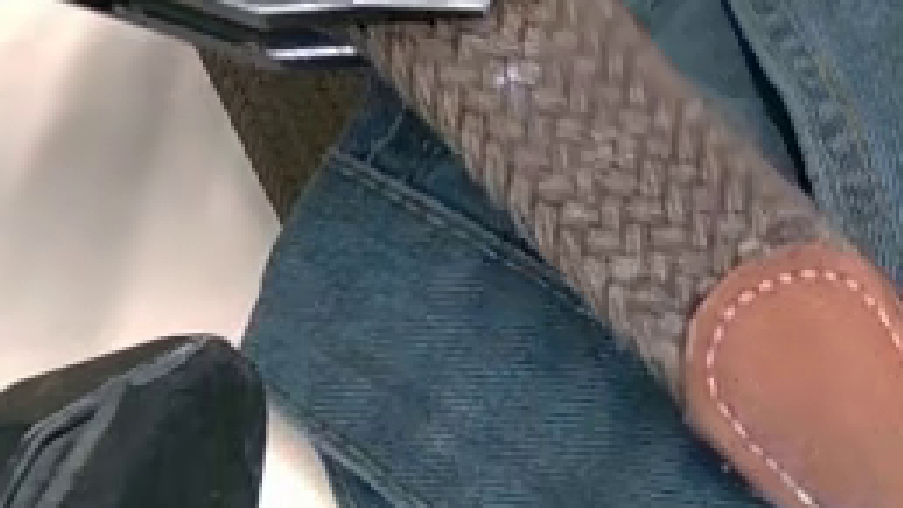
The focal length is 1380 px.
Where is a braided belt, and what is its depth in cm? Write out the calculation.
Location: (551, 96)
Endpoints: (470, 170), (635, 23)
Size in pixels = sqrt((635 - 470)**2 + (170 - 23)**2) = 221 px
Actual size ~ 3.1 cm
Distance = focal length * actual size / size in pixels = 1380 * 3.1 / 221 = 19.4 cm
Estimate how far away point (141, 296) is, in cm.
26.9
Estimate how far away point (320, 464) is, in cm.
22.9
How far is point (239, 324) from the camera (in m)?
0.258
